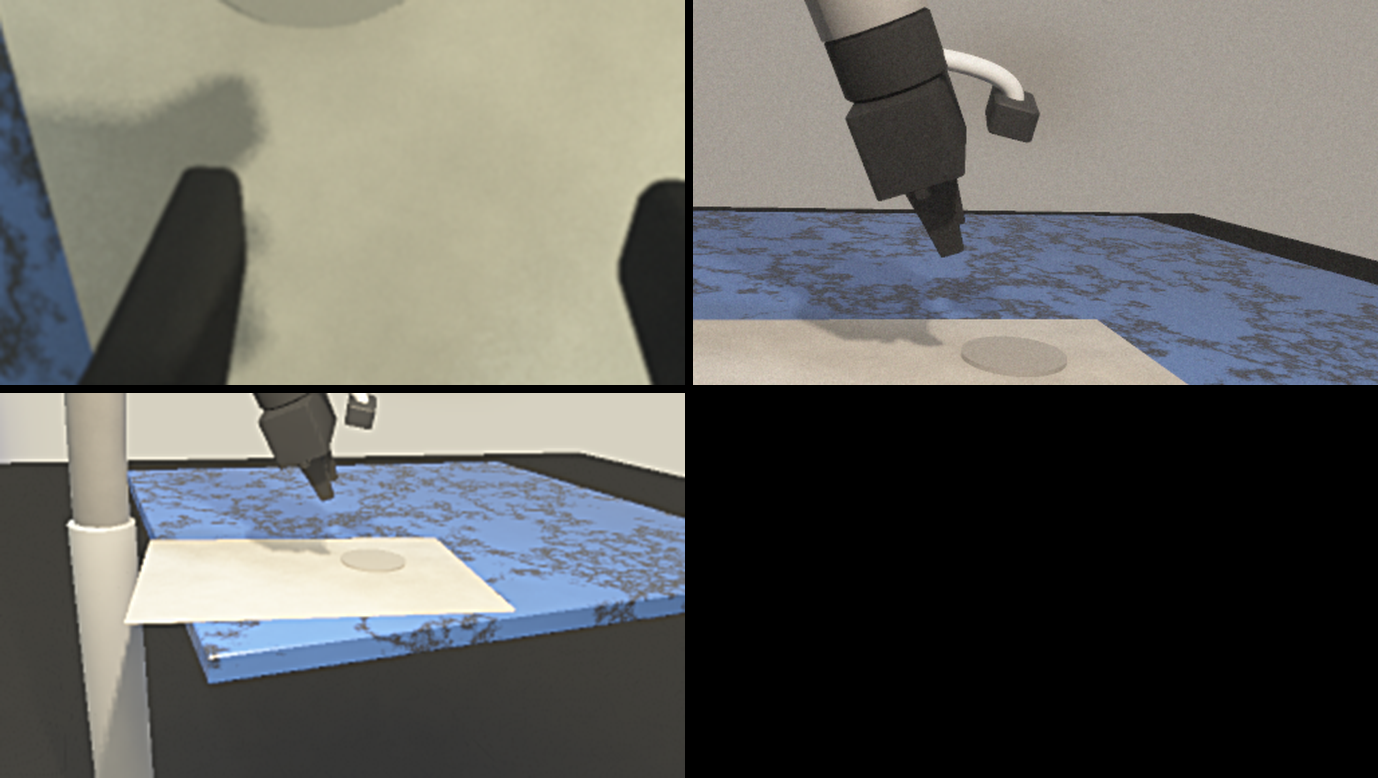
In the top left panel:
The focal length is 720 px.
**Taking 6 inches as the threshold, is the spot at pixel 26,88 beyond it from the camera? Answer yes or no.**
yes

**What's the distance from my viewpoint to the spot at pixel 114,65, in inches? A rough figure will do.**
8

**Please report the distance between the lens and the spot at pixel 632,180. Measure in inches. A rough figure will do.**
7

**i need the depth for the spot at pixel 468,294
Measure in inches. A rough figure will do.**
8

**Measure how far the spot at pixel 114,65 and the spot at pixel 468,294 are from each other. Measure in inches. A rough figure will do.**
5

